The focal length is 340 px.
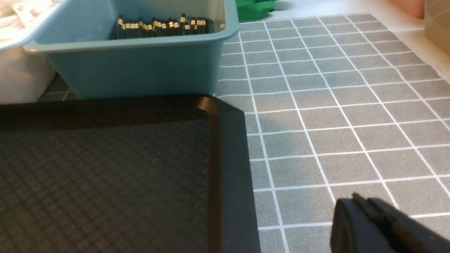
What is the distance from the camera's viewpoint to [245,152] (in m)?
0.302

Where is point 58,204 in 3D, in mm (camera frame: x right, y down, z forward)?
(-147, 70, 306)

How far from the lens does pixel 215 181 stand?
12.19 inches

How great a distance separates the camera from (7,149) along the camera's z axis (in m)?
0.372

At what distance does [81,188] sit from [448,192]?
0.332m

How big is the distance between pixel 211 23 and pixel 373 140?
1.143ft

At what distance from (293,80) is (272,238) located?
24.4cm

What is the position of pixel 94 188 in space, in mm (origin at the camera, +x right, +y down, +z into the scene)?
(-121, 57, 321)

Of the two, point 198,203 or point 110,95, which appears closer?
point 198,203

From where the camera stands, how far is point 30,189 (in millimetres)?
324

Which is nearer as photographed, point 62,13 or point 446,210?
point 446,210

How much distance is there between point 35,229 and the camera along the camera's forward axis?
0.942 ft

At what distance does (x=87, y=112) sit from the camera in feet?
1.359

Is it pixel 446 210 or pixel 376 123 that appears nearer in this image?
pixel 446 210

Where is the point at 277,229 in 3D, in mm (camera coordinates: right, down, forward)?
(43, 85, 279)

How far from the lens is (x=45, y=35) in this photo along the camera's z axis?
1.260 feet

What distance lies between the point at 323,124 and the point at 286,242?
159mm

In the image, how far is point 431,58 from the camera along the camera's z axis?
1.578 ft

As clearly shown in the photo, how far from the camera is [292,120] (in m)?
0.391

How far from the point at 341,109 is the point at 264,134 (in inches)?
3.98

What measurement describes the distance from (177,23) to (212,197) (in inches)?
15.28
